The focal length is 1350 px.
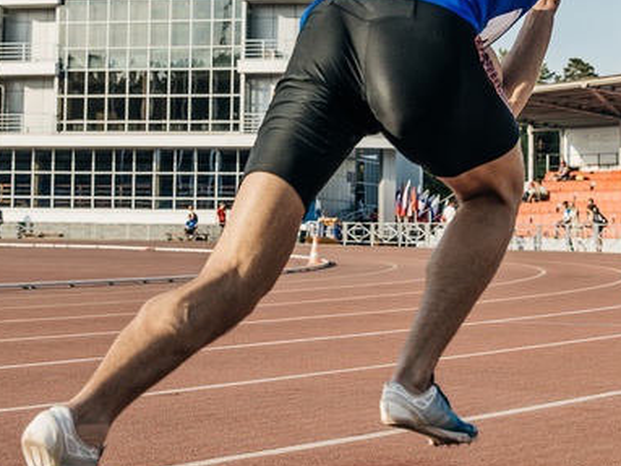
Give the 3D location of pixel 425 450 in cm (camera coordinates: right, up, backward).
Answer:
(40, -75, -474)

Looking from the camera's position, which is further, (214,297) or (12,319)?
(12,319)

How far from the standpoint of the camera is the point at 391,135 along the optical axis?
339 centimetres

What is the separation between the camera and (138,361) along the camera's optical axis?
302 centimetres

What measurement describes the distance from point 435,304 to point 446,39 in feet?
2.89

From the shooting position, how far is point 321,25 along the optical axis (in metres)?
3.44

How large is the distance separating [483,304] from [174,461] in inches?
383

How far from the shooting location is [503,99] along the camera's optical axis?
349 cm

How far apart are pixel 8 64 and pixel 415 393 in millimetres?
64388

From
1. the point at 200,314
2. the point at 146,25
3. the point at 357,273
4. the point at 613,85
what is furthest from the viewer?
the point at 146,25

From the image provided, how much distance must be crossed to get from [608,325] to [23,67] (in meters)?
57.5

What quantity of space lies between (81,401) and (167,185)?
61.0m

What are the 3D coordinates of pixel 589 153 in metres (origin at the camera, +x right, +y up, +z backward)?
(11.71, 3.31, -55.86)

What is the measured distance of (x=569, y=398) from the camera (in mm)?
6109

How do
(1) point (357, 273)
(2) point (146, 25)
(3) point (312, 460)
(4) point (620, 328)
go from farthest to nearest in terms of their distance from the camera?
(2) point (146, 25) → (1) point (357, 273) → (4) point (620, 328) → (3) point (312, 460)

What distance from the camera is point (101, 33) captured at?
2548 inches

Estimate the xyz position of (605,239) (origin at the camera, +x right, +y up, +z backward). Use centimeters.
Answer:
(879, -21, -3977)

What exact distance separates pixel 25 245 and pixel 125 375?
147ft

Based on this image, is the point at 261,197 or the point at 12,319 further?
the point at 12,319

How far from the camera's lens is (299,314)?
1243cm

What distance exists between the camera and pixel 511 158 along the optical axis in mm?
3743

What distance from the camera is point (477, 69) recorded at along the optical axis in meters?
3.37

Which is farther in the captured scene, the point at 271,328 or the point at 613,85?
the point at 613,85
